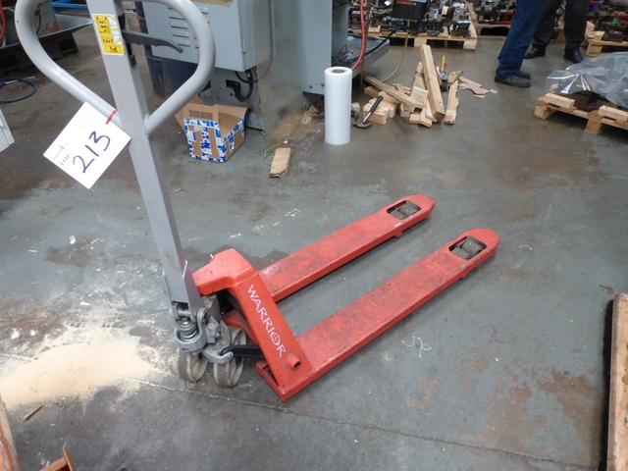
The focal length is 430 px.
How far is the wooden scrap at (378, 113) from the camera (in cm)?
330.5
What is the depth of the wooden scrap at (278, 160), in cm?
279.3
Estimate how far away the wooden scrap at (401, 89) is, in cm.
374.8
